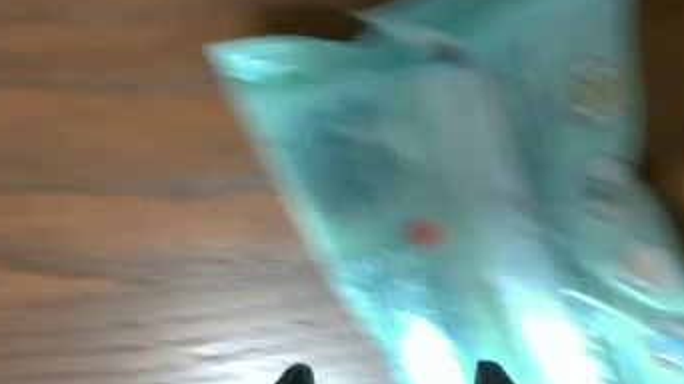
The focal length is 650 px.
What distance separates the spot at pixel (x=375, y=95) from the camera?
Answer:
The camera is 14.3 cm from the spot at pixel (x=375, y=95).
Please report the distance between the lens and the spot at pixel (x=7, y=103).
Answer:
Close to 15.8 cm.
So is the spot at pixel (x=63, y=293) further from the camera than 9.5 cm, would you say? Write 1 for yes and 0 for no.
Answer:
1
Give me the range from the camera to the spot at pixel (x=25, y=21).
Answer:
Roughly 15.5 cm.
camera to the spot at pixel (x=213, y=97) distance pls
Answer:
15.3 cm.
